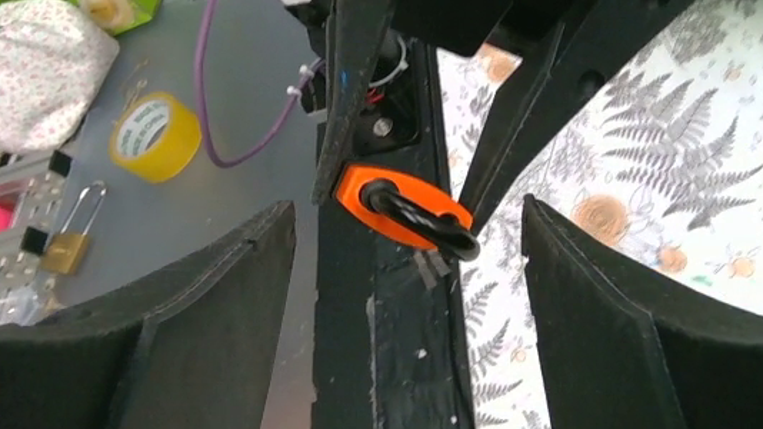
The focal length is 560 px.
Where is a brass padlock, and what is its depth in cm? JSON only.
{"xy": [62, 259], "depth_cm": 63.1}
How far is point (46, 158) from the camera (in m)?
0.723
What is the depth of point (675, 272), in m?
0.386
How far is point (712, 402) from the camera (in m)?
0.056
